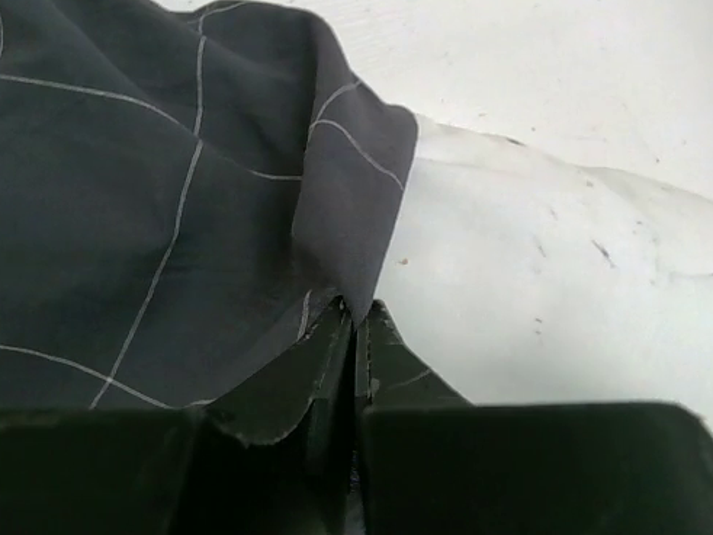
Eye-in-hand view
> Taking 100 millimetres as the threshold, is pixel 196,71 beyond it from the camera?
Yes.
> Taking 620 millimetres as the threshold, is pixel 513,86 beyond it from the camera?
No.
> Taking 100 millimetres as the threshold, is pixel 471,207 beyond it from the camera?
Yes.
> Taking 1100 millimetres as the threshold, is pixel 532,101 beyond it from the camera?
No.
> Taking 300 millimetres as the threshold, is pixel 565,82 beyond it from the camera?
Yes.
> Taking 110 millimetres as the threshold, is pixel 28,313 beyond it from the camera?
Yes.
